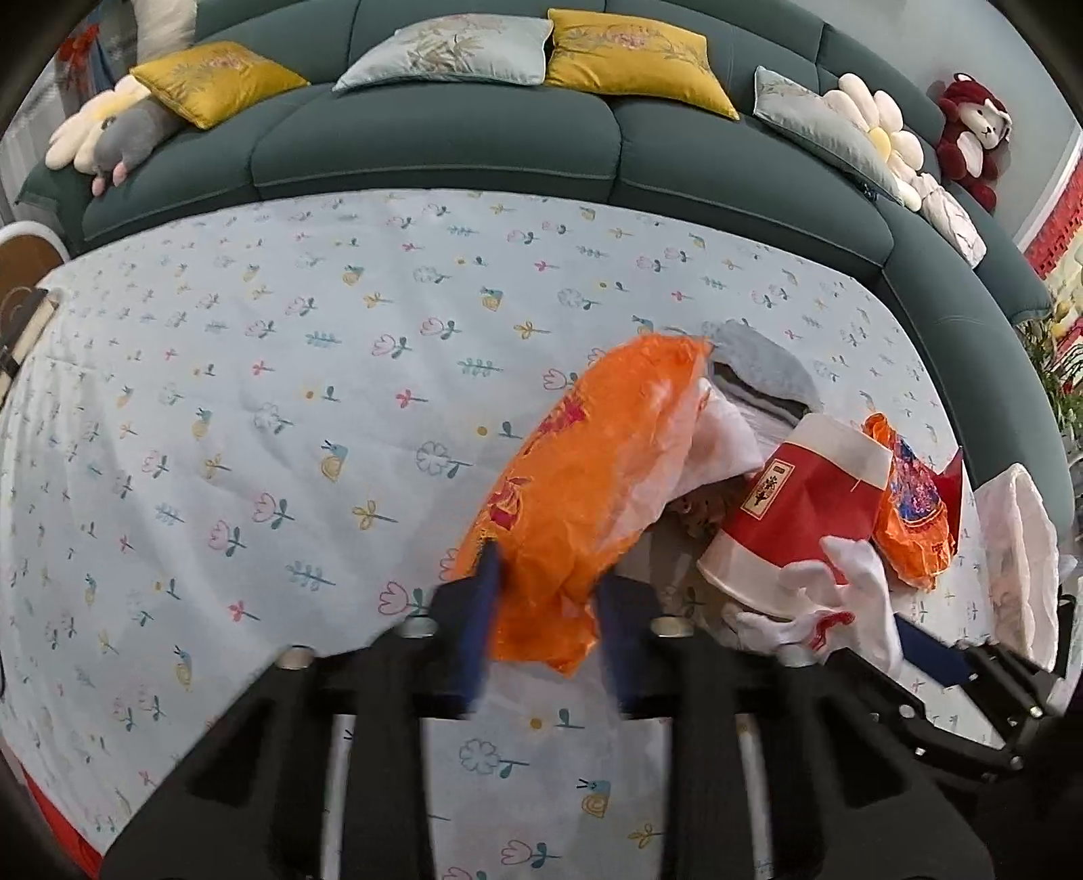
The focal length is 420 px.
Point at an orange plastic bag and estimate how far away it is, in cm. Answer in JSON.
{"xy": [596, 466], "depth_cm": 11.2}
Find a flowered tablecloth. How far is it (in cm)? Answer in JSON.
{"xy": [270, 420], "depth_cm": 18.6}
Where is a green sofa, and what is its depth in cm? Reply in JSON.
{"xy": [440, 136], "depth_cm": 54.5}
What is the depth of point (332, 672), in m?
0.065
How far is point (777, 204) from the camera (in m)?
0.614
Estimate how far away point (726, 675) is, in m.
0.059
